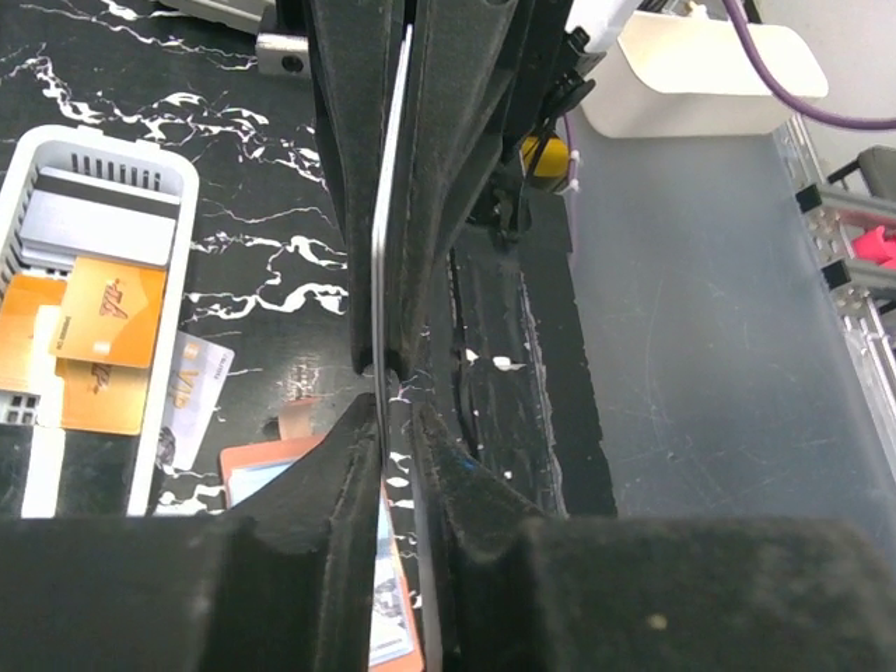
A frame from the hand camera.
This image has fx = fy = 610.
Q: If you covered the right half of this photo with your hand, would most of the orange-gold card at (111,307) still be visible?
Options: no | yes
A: yes
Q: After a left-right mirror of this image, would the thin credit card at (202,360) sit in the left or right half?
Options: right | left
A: right
